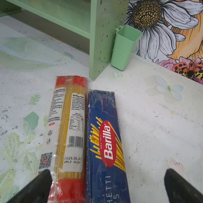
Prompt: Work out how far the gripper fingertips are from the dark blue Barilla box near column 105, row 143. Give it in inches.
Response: 4.8 inches

